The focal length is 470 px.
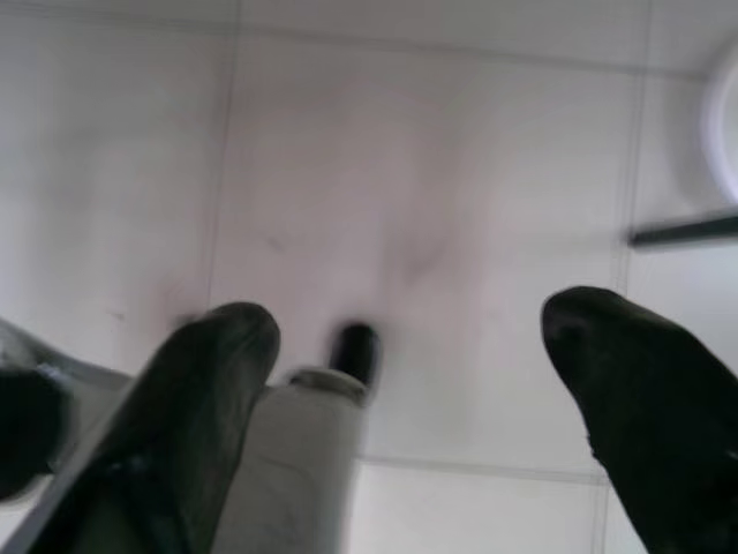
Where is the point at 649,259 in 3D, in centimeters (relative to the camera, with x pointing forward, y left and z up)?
(61.3, -37.5, 1.7)

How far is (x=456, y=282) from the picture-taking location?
625mm

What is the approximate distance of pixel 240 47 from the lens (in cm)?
68.6

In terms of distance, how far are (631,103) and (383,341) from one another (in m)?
0.485

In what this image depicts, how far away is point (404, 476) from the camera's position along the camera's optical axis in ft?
2.042

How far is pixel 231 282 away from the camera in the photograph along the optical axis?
24.47 inches

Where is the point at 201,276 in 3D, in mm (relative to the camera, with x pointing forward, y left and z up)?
(624, 222, -6)

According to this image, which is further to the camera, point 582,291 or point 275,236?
point 275,236

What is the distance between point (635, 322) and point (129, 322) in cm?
65.9

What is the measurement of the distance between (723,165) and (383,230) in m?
0.463

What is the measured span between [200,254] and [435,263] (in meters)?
0.318

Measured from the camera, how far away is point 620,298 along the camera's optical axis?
85mm

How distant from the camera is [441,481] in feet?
2.035

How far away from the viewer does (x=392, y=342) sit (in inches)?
24.34

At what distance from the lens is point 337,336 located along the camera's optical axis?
2.028ft

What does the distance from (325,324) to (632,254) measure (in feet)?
1.377

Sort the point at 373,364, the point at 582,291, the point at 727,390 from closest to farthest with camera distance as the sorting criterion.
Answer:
the point at 727,390, the point at 582,291, the point at 373,364

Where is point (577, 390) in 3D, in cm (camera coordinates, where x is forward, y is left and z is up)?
(9.1, -4.1, -2.3)

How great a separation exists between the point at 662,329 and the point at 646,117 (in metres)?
0.707

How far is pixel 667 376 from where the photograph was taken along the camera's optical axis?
0.214 ft

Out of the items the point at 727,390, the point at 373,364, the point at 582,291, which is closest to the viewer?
the point at 727,390

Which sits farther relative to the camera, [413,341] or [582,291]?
[413,341]

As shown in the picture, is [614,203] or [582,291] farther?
[614,203]
